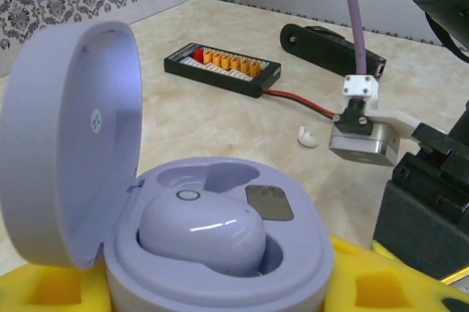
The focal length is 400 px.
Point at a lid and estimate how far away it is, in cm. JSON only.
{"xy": [70, 137], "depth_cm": 7.1}
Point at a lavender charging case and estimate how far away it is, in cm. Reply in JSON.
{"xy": [211, 268], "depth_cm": 6.3}
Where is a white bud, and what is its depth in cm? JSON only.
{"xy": [307, 135], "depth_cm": 39.3}
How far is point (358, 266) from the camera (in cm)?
7.0
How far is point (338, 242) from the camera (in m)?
0.079
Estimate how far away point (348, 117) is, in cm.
27.7
